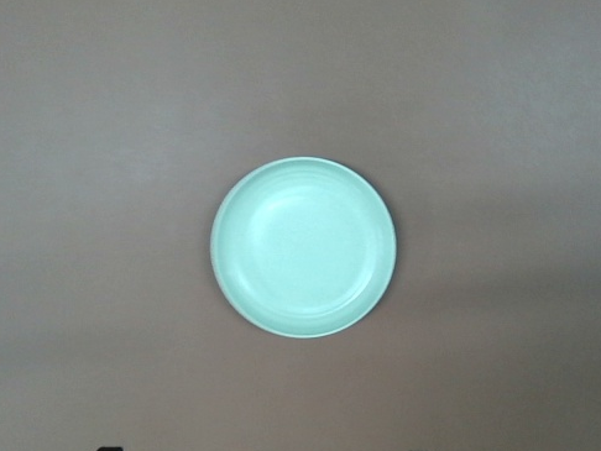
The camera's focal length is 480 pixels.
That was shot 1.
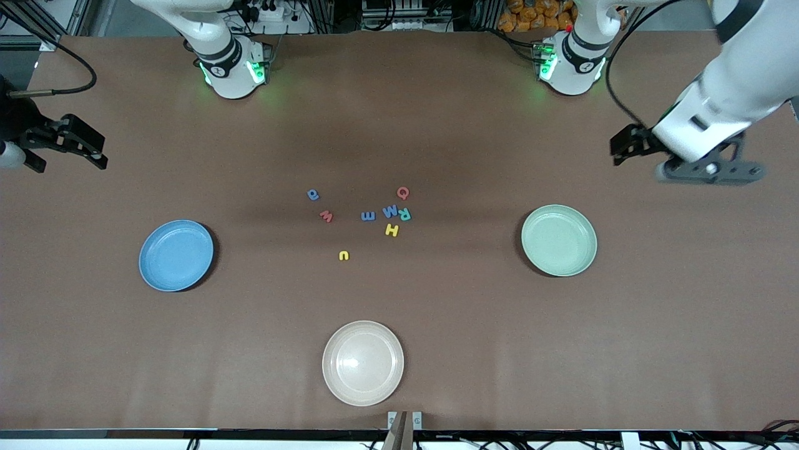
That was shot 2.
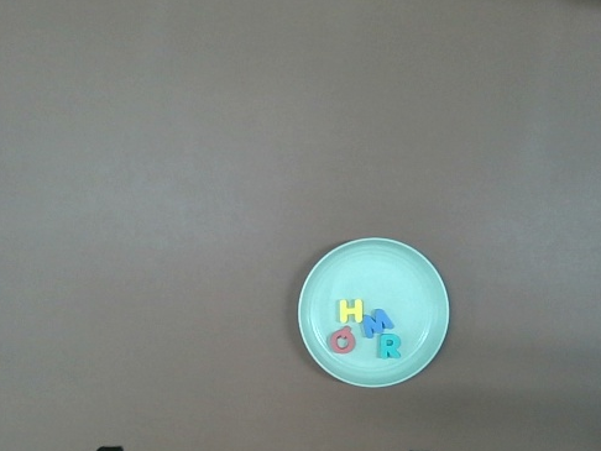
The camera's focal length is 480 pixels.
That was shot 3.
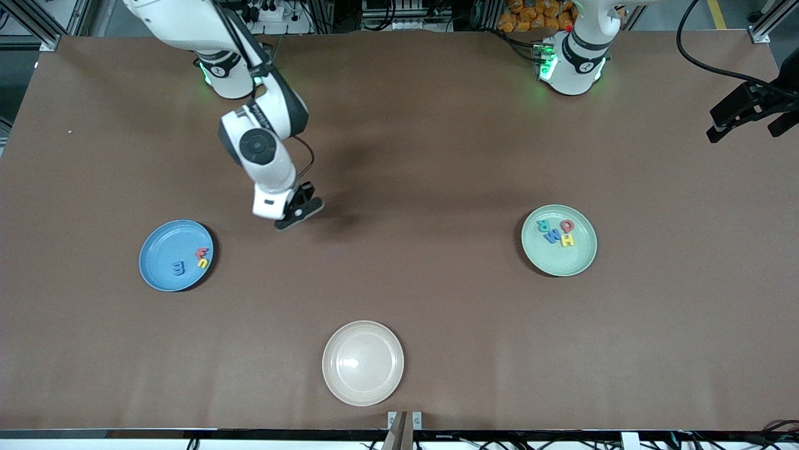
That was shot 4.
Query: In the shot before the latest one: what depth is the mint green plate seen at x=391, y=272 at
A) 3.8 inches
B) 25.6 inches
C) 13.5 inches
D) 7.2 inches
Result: B
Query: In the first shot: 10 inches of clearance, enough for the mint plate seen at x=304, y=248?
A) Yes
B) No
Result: A
